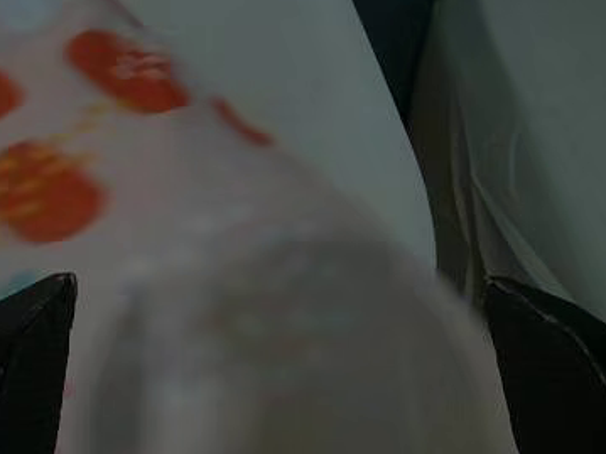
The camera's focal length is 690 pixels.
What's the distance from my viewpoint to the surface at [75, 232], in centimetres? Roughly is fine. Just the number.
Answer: 18
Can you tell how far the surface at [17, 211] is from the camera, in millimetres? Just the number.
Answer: 178
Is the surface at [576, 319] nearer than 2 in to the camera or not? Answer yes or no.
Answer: No
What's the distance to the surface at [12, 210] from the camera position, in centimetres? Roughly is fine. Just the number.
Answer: 18
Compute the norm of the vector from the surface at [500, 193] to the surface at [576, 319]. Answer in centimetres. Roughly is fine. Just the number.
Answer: 31
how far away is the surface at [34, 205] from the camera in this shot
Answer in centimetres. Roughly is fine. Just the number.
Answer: 18
